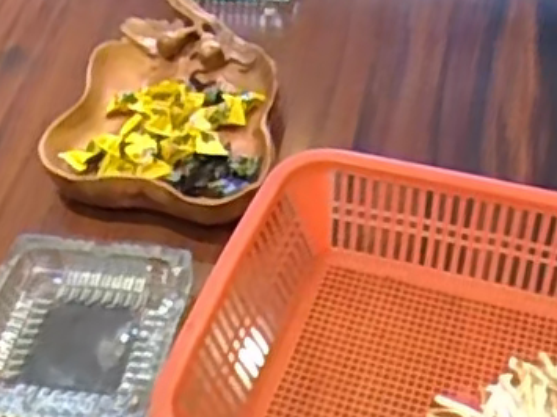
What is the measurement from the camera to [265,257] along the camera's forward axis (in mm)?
701

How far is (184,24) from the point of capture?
36.53 inches

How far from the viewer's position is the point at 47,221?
31.25 inches

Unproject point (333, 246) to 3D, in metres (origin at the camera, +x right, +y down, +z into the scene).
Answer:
(0.046, 0.032, 0.735)

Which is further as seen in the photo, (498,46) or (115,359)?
(498,46)

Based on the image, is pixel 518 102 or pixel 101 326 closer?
pixel 101 326

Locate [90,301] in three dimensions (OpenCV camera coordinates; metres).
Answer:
(-0.151, 0.074, 0.728)

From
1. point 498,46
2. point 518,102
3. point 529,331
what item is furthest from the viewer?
point 498,46

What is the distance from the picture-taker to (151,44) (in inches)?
35.55

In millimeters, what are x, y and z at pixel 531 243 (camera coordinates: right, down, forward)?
(194, 27, 664)

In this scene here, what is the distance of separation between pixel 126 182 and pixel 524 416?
379 millimetres

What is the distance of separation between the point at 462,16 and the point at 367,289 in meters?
0.38

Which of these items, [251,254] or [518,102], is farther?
[518,102]

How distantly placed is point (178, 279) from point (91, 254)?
72mm

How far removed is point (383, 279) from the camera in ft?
2.36

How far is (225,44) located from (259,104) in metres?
0.10

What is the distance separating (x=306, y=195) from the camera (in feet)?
2.33

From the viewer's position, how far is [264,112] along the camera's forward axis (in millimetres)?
839

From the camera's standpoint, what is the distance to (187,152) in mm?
784

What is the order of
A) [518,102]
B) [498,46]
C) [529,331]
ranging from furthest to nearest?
[498,46] → [518,102] → [529,331]

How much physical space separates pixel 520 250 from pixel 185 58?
406 mm

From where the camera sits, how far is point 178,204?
0.75 metres

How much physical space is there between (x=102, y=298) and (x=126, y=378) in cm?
8.2
